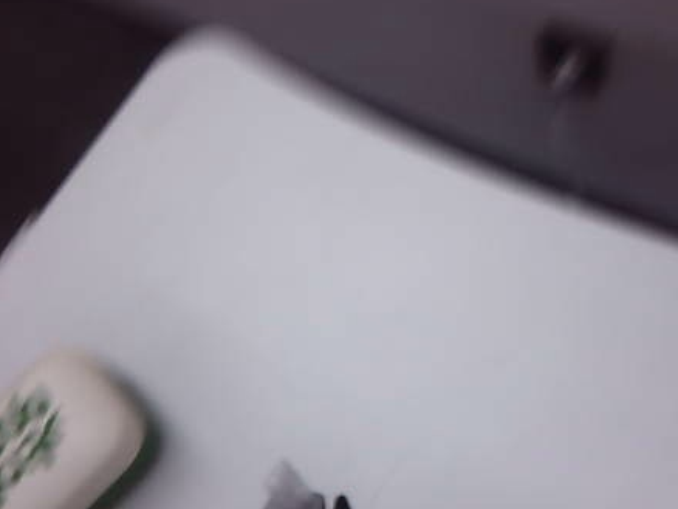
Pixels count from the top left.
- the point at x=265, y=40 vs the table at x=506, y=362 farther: The point at x=265, y=40
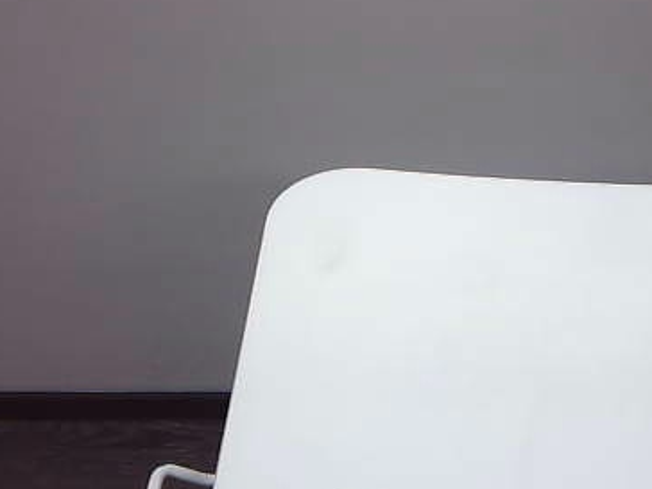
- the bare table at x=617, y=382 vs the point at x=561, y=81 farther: The point at x=561, y=81
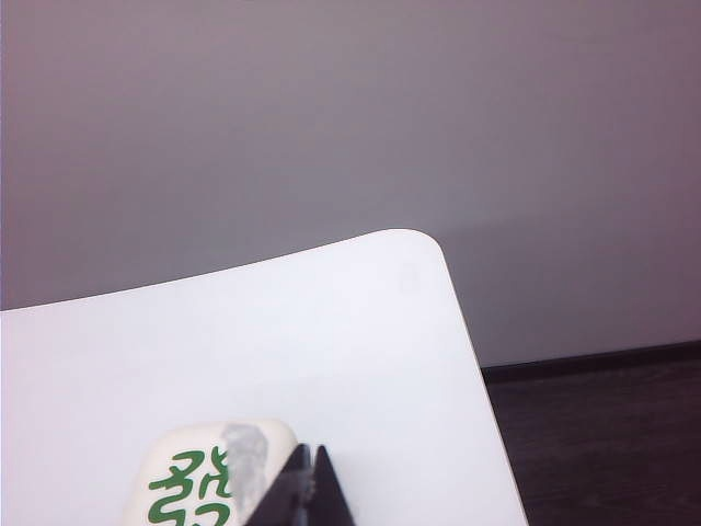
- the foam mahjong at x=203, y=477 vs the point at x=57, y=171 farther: The point at x=57, y=171
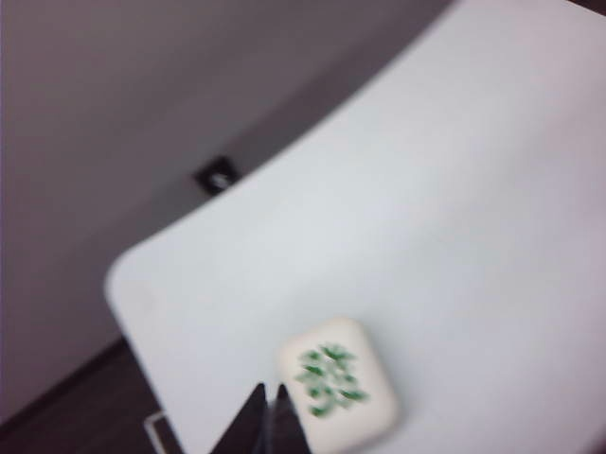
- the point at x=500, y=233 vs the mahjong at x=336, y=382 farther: The point at x=500, y=233
